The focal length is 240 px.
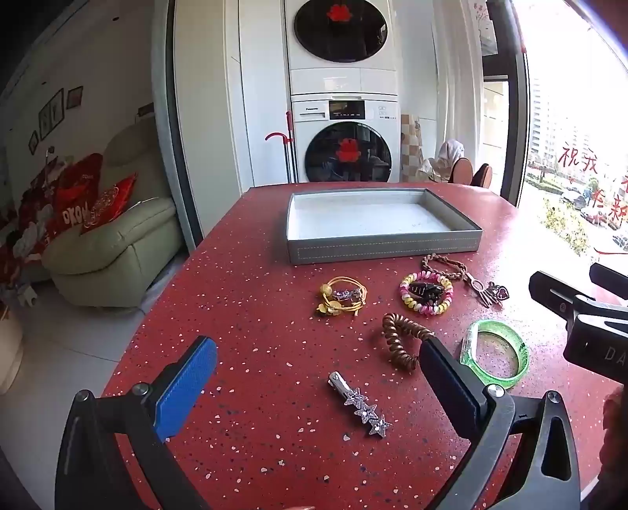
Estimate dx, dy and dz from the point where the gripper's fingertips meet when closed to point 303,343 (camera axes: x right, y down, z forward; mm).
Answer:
(-12, 33, 80)

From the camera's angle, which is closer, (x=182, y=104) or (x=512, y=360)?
(x=512, y=360)

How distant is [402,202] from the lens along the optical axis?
48.0cm

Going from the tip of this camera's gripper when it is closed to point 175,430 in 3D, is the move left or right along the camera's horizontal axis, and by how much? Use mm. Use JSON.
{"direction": "left", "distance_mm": 50}

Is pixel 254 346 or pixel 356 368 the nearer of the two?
pixel 356 368

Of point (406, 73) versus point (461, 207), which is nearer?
point (461, 207)

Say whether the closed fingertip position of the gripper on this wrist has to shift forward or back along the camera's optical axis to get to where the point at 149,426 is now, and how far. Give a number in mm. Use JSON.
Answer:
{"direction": "back", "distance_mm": 84}

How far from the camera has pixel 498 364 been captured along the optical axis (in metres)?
0.162

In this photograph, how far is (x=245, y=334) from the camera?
0.224 metres

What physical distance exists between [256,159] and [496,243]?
4.177 ft

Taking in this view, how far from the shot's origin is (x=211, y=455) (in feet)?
0.402

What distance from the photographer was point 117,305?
860 mm

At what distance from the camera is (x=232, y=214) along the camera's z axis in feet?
1.646

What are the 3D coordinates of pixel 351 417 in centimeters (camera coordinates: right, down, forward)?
(2.5, 10.7, 14.9)

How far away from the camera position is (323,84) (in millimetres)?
1007

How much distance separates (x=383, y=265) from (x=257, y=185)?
4.046ft

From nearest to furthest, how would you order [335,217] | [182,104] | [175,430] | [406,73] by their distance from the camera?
[175,430] → [335,217] → [182,104] → [406,73]

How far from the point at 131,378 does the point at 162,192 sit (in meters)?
1.255

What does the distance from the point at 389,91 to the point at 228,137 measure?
0.885m

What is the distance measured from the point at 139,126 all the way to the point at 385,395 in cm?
177.1

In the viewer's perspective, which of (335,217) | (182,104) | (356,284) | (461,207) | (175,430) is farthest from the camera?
(182,104)

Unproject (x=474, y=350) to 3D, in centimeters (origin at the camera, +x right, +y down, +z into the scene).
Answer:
(13.3, 6.9, 16.4)

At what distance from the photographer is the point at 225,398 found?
165 mm

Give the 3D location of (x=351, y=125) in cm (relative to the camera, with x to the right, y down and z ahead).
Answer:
(18.5, -77.4, 113.8)

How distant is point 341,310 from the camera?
234 mm

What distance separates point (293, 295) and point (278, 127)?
121.7 cm

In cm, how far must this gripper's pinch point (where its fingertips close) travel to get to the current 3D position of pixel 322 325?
9.9
